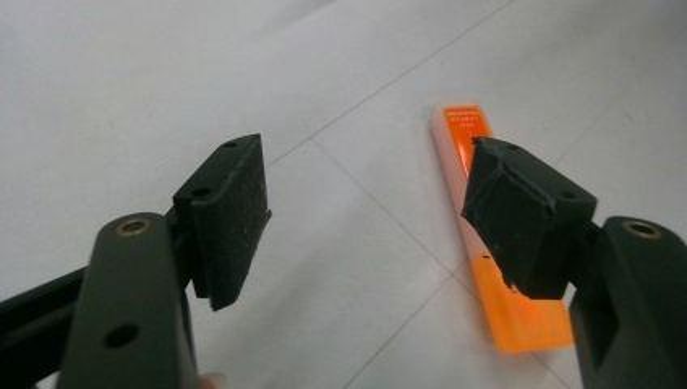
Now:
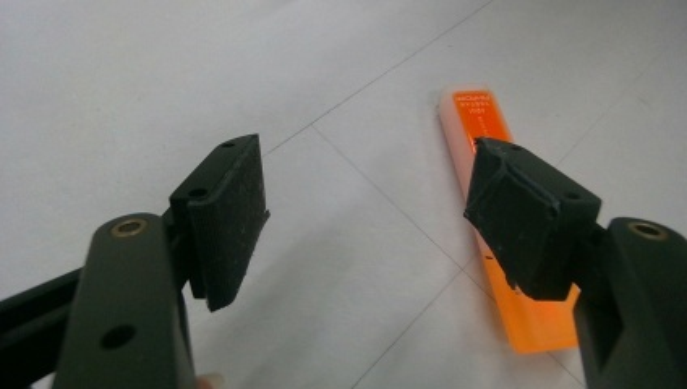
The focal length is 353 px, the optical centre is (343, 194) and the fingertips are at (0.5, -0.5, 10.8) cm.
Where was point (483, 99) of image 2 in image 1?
[472, 114]
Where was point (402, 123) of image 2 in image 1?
[397, 137]
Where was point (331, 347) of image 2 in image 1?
[327, 347]
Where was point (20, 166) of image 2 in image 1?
[39, 176]
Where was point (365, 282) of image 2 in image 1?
[360, 286]
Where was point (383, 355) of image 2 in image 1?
[376, 355]
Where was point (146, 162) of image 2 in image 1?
[156, 173]
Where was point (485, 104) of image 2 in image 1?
[474, 119]
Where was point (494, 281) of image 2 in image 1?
[484, 284]
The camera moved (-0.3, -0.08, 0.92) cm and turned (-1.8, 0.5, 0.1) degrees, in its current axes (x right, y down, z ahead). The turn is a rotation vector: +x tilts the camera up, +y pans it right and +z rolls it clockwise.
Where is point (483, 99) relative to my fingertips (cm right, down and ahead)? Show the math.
Match in image 1: (472, 114)
Lens distortion: small
With the camera's turn undone = (472, 114) rotated by (1.8, -0.5, -0.1) degrees = (469, 102)
Disparity in x = 469 - 483 = -14 px
Pixels from centre = 469 - 343 = 126 px
Depth = (focal length · move right - pixels from centre · move ahead) / disparity = (353 · (-0.3) - 126 · 0.92) / (-14) = (-105.9 - 115.92) / (-14) = -221.82 / (-14) = 15.8 cm
Right of the camera = (x - centre x) · depth / focal length = (483 - 343) · 15.8 / 353 = 6.3 cm
Down from the camera = (y - centre y) · depth / focal length = (99 - 194) · 15.8 / 353 = -4.3 cm
Offset = (right, down, depth) - fingertips = (6.3, -4.3, 15.8) - (0.5, -0.5, 10.8) = (5.8, -3.8, 5.0) cm
Would the fingertips close on that exact spot? no
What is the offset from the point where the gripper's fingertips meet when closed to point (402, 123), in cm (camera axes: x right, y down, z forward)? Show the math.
Match in image 1: (397, 137)
Lens distortion: small
With the camera's turn undone = (397, 137) rotated by (1.8, -0.5, -0.1) degrees = (394, 126)
Disparity in x = 394 - 402 = -8 px, too small to triangulate
Depth by eye ≈ 16.9 cm
Right of the camera = (x - centre x) · depth / focal length = (402 - 343) · 16.9 / 353 = 2.8 cm
Down from the camera = (y - centre y) · depth / focal length = (123 - 194) · 16.9 / 353 = -3.4 cm
Offset = (right, down, depth) - fingertips = (2.8, -3.4, 16.9) - (0.5, -0.5, 10.8) = (2.3, -2.9, 6.1) cm
Would the fingertips close on that exact spot? no
